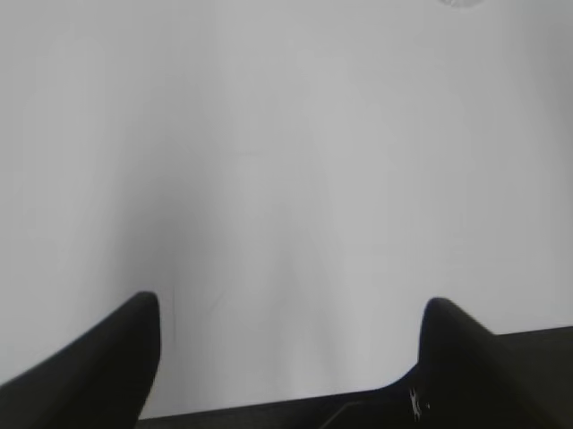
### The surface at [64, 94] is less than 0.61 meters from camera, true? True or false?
true

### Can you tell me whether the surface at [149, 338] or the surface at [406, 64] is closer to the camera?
surface at [149, 338]

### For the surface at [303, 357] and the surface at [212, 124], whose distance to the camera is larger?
surface at [212, 124]

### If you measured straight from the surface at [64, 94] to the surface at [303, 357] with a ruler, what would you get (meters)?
0.277

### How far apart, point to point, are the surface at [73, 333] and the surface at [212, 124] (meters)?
0.181

